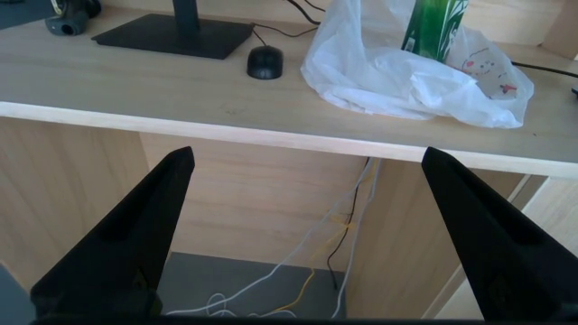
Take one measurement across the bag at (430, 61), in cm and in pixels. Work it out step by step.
Actual size ≈ 27.1 cm
Endpoints: (309, 47), (523, 72)
Size in the image = √((523 - 309)² + (72 - 47)²) = 215 px
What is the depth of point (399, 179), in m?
0.67
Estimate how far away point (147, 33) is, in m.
0.51
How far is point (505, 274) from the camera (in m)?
0.08
